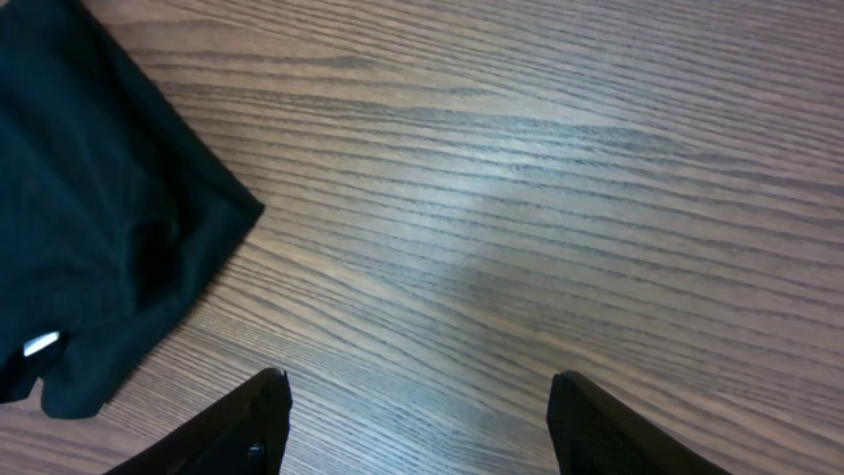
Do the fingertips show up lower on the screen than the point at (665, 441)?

no

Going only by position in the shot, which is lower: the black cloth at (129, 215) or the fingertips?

the fingertips

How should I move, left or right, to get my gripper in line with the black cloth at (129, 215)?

left

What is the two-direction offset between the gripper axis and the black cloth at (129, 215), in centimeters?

17.2cm left and 2.3cm down

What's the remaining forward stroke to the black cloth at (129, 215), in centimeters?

approximately 16.1cm

